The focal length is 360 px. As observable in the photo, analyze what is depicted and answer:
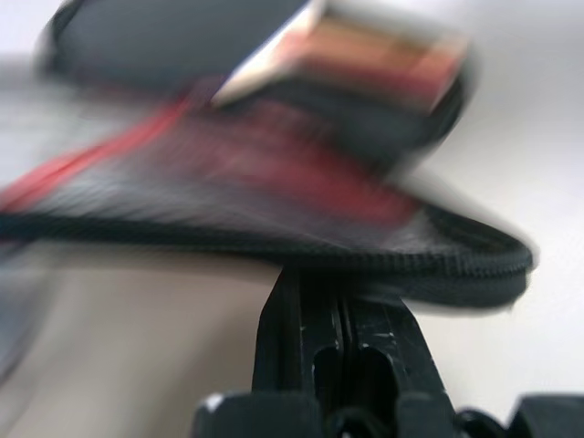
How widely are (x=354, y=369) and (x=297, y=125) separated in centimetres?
12.9

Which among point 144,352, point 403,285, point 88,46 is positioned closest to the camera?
point 403,285

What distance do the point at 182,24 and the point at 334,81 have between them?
0.11 metres

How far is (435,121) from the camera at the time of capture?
0.18 m

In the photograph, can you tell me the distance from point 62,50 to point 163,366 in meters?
0.20

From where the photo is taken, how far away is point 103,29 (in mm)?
221

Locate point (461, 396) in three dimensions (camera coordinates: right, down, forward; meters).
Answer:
(0.056, 0.059, 0.118)

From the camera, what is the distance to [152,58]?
211 millimetres

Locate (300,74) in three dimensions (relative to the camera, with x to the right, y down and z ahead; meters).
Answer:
(0.005, -0.078, 0.191)

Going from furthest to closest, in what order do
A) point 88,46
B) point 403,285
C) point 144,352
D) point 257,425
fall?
point 88,46 > point 144,352 > point 403,285 > point 257,425

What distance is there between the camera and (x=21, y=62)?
0.22 m

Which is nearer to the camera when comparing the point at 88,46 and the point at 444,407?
the point at 444,407

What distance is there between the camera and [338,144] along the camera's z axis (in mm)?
163

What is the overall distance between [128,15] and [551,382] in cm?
29.0

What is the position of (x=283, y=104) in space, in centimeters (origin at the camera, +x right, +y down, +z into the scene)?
(-0.4, -5.8, 17.9)

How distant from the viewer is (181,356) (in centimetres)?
13.4

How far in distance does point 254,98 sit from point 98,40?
0.12m

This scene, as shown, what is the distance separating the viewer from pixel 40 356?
0.14 m

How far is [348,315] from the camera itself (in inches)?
2.63

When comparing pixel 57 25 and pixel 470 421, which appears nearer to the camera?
pixel 470 421

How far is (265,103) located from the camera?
0.18 meters

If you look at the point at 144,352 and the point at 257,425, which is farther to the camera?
the point at 144,352

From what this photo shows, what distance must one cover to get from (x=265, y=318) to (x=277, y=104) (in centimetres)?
13.6
